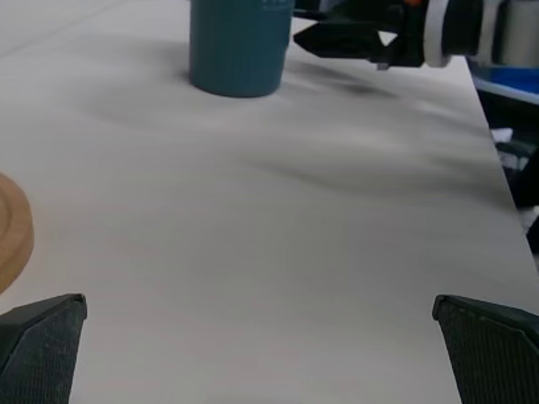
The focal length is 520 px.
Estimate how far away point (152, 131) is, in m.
0.34
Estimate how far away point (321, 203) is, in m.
0.29
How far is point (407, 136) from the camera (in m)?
0.38
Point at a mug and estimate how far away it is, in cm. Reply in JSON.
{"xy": [242, 24], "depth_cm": 36.1}
